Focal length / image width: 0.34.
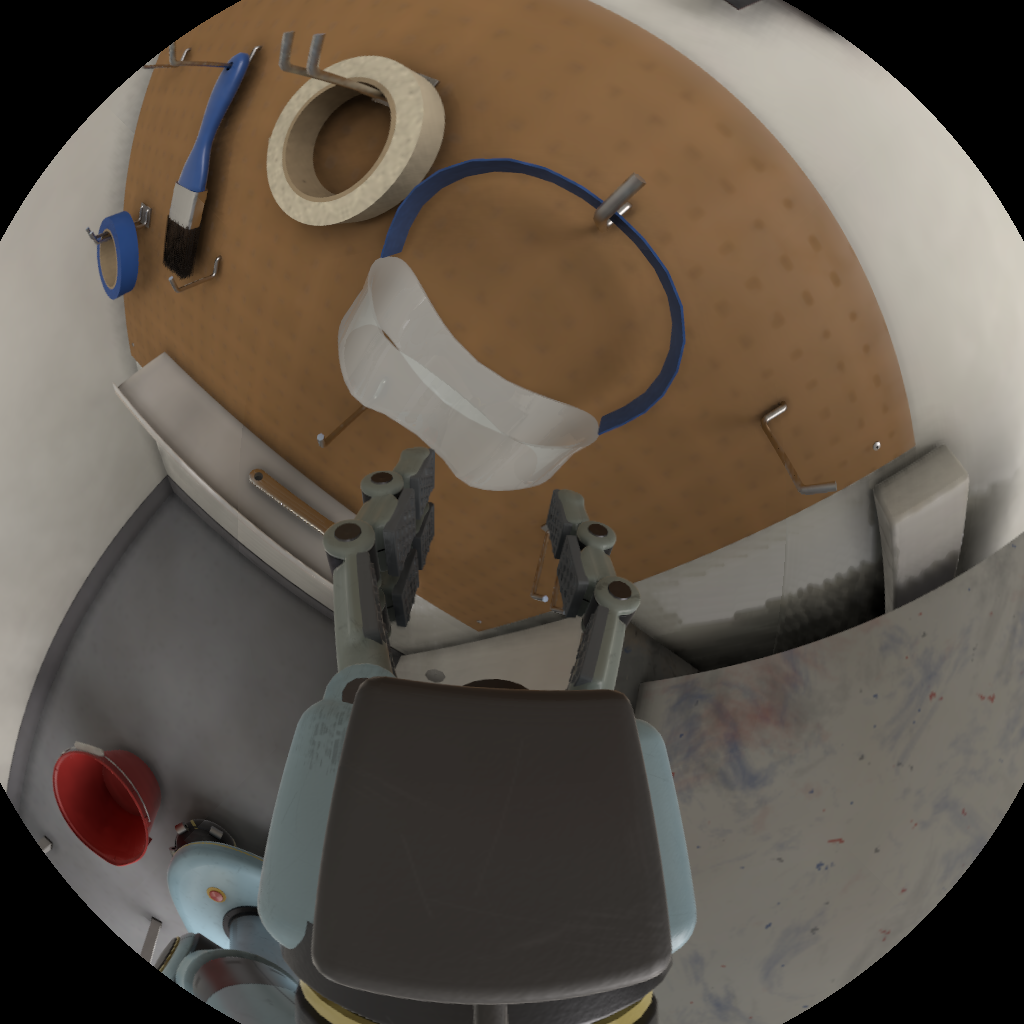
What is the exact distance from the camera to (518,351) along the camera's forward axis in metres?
0.21

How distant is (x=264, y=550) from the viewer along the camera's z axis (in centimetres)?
73.2

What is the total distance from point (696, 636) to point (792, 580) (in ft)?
0.58

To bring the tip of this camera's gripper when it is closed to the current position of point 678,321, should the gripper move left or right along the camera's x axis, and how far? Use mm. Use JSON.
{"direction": "right", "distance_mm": 80}

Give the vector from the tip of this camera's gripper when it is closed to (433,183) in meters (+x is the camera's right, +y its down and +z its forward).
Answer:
(-0.027, -0.150, -0.039)

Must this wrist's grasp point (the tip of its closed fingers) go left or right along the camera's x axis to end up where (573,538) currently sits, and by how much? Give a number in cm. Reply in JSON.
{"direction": "right", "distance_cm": 3.0}

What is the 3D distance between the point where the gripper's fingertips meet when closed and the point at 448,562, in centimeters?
29.0

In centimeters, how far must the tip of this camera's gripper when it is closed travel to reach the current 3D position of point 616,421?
8.9

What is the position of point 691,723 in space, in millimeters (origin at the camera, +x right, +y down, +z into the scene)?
(203, 239, 308)

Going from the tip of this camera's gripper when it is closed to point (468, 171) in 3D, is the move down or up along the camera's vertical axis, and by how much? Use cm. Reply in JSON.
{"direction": "up", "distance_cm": 14.9}

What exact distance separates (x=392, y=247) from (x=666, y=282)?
13.7cm

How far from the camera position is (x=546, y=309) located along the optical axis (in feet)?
0.60

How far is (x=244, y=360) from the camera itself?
0.27 metres

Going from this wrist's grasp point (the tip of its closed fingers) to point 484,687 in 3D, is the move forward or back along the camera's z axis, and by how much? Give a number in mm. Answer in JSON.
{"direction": "back", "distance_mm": 109}

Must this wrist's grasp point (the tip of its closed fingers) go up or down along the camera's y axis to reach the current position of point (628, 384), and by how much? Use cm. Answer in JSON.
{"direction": "up", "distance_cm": 8.0}

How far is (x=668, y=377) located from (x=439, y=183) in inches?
5.72

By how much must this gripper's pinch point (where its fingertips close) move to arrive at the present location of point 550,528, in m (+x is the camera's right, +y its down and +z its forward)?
(0.025, 0.008, 0.001)

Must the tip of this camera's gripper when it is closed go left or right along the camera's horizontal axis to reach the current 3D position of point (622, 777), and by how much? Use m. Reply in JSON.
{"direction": "right", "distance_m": 0.019}

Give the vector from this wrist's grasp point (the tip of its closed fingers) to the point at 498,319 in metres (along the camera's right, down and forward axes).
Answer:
(0.000, -0.119, 0.049)

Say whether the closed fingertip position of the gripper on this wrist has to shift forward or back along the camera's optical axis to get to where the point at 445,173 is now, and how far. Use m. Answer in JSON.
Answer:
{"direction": "back", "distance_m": 0.046}
